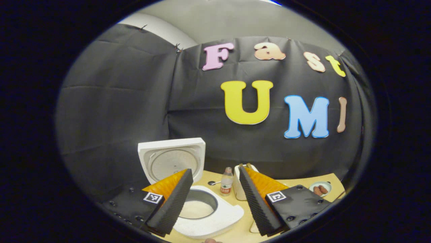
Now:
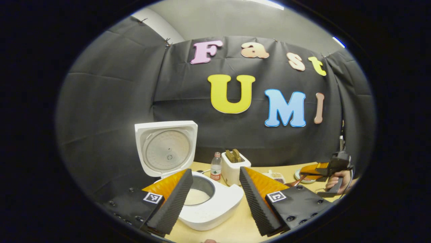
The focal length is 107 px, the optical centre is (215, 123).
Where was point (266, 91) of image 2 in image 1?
[286, 98]
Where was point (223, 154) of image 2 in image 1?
[236, 167]
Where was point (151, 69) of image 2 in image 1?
[162, 78]
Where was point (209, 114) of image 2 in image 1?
[225, 125]
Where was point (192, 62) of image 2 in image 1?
[203, 68]
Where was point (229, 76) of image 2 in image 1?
[243, 83]
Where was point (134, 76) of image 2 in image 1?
[145, 86]
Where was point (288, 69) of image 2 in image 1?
[307, 70]
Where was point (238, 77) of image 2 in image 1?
[254, 83]
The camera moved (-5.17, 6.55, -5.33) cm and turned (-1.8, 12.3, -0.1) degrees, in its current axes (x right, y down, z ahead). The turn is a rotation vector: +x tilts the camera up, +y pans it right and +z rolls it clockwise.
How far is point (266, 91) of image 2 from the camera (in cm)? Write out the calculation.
In image 1: (286, 98)
Lens distortion: too large to triangulate
Estimated depth ≈ 71.5 cm
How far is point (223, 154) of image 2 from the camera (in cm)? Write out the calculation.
In image 1: (236, 167)
Lens distortion: too large to triangulate
Estimated depth ≈ 72.0 cm
